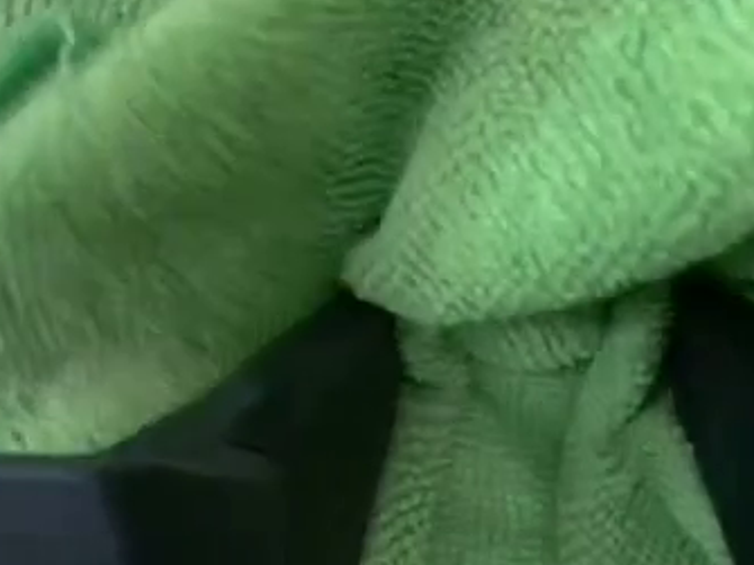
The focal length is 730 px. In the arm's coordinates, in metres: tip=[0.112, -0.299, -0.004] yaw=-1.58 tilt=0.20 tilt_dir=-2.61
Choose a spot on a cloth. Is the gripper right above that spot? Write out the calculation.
Cloth: pixel (496, 68)
Where the gripper would land: (543, 314)
Offset right in the image ≈ -0.008 m
Offset up in the image ≈ 0.042 m
Image right, in the arm's axes = (cos(yaw), sin(yaw)) = (cos(-1.58), sin(-1.58)) = (-0.009, -1.000)
Image up, in the arm's axes = (-sin(yaw), cos(yaw)) = (1.000, -0.009)
Move = offset right × image right + offset up × image up = -0.008 × (-0.009, -1.000) + 0.042 × (1.000, -0.009) = (0.042, 0.008) m
Target = tip + move = (0.112, -0.299) + (0.042, 0.008) = (0.154, -0.291) m
Distance to move = √(0.042² + 0.008²) = 0.043 m
Lined up (within 0.02 m)? 0.043 ≥ 0.02, so no
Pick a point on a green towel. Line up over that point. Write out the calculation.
Green towel: pixel (530, 372)
Where the gripper would land: (543, 314)
Offset right in the image ≈ -0.005 m
Offset up in the image ≈ 0.006 m (as if seen from straight overhead; perspective puts the point's pixel below the landing spot)
Image right, in the arm's axes = (cos(yaw), sin(yaw)) = (cos(-1.58), sin(-1.58)) = (-0.009, -1.000)
Image up, in the arm's axes = (-sin(yaw), cos(yaw)) = (1.000, -0.009)
Move = offset right × image right + offset up × image up = -0.005 × (-0.009, -1.000) + 0.006 × (1.000, -0.009) = (0.006, 0.005) m
Target = tip + move = (0.112, -0.299) + (0.006, 0.005) = (0.118, -0.294) m
Distance to move = √(0.006² + 0.005²) = 0.008 m
Lined up before the move (within 0.02 m)? 0.008 < 0.02, so yes
